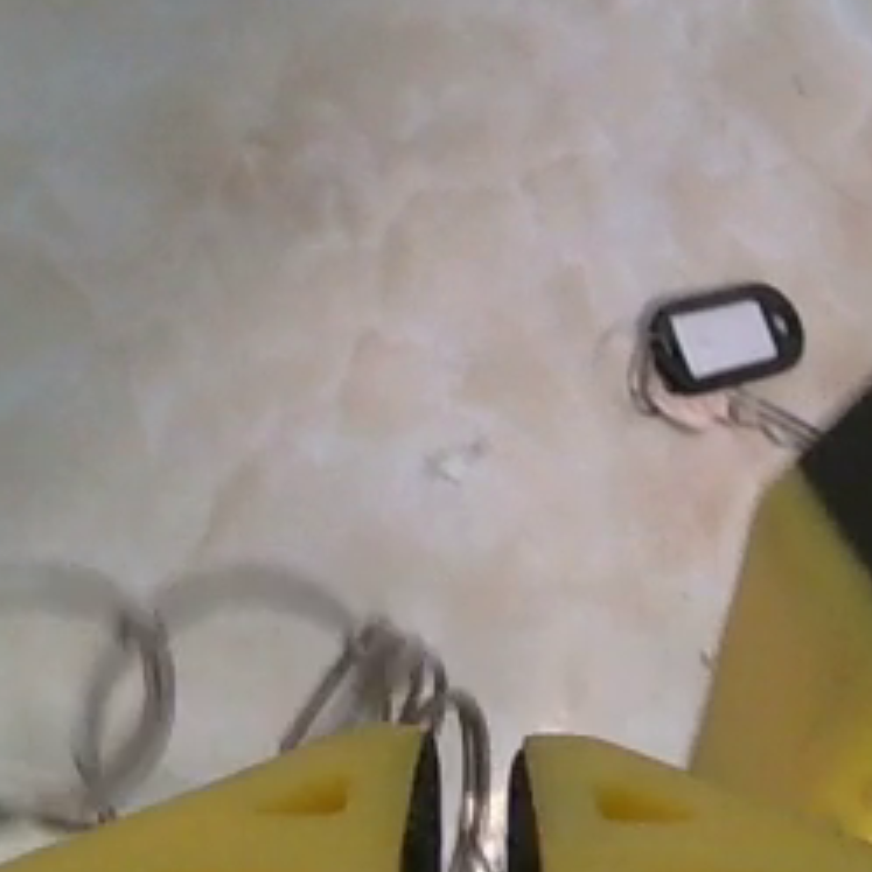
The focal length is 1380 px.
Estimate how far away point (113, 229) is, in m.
0.25
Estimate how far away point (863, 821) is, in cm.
9.4
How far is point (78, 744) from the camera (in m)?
0.22
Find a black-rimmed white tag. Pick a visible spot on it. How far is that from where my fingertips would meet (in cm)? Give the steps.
Where the fingertips would meet: pixel (478, 801), depth ≈ 9.4 cm
Black-rimmed white tag: pixel (726, 337), depth ≈ 31.3 cm
Ahead = object depth − fingertip depth = 31.3 − 9.4 = 21.9 cm
Right of the fingertips ≈ 5.8 cm
Down from the fingertips ≈ -2.5 cm
Distance = √(ahead² + right² + down²) = √(21.9² + 5.8² + (-2.5)²) = 22.8 cm
